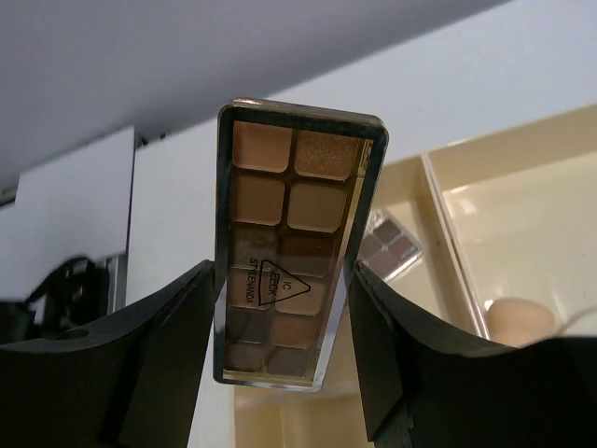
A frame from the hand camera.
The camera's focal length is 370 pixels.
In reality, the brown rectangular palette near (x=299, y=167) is 5.0 cm wide.
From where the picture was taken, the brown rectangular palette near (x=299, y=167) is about 11.6 cm away.
